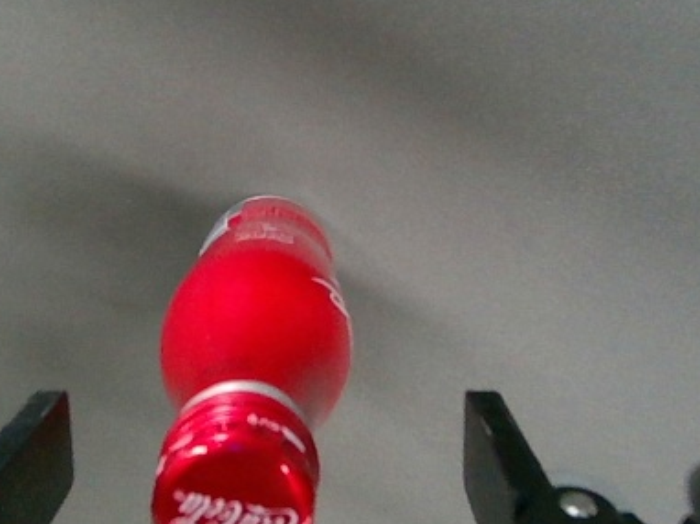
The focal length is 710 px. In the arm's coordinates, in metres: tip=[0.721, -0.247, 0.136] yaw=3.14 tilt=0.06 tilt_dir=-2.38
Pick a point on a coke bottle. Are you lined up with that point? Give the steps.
Coke bottle: pixel (251, 363)
Going straight down, the gripper lands at: (258, 406)
Offset right in the image ≈ -0.001 m
Offset up in the image ≈ 0.011 m
Image right, in the arm's axes = (cos(yaw), sin(yaw)) = (cos(3.14), sin(3.14)) = (-1.000, 0.002)
Image up, in the arm's axes = (-sin(yaw), cos(yaw)) = (-0.002, -1.000)
Move = offset right · image right + offset up · image up = -0.001 · (-1.000, 0.002) + 0.011 · (-0.002, -1.000) = (0.001, -0.011) m
Target = tip + move = (0.721, -0.247) + (0.001, -0.011) = (0.722, -0.258) m
Length of the move = √(0.001² + (-0.011)²) = 0.011 m
Lined up (within 0.02 m)? 0.011 < 0.02, so yes
